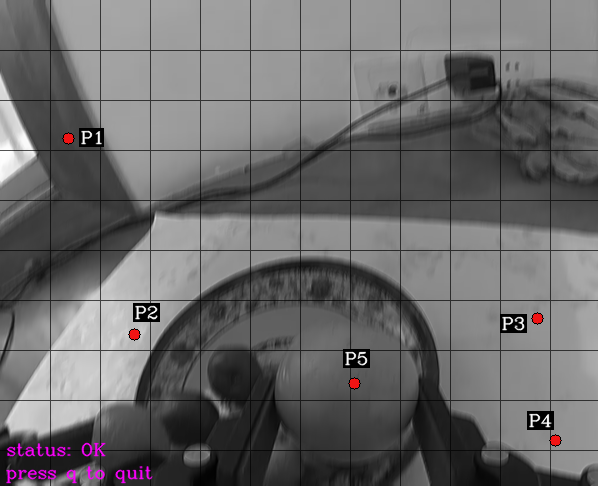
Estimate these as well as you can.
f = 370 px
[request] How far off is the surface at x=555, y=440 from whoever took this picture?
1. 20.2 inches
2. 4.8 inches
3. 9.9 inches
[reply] 2.
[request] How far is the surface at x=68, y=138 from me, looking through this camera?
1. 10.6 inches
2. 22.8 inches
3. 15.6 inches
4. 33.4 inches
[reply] 3.
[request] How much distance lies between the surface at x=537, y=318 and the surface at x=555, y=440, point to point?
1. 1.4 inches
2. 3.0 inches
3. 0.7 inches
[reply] 2.
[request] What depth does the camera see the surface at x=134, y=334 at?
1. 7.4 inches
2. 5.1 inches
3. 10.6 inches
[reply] 3.
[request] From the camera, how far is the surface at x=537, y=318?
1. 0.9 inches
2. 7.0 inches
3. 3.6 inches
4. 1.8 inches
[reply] 2.
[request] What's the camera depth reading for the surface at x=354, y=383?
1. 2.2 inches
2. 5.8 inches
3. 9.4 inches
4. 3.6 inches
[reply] 4.
